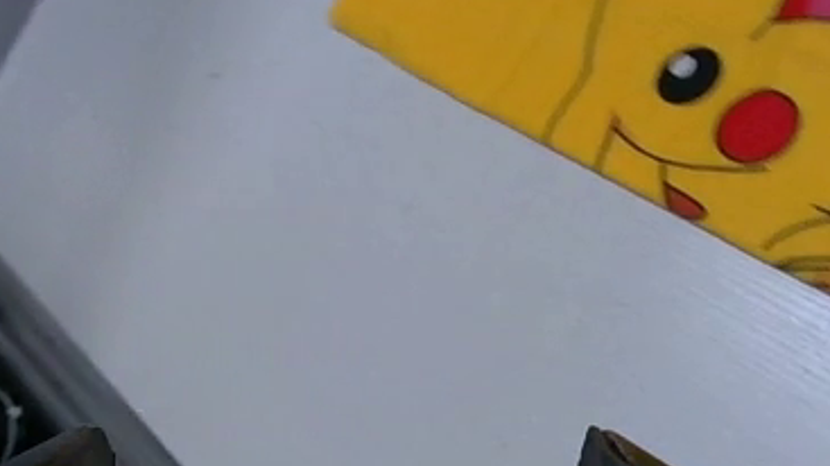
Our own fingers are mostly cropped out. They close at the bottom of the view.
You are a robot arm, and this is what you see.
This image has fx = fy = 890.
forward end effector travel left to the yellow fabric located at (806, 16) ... 28cm
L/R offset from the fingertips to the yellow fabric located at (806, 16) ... Right by 19cm
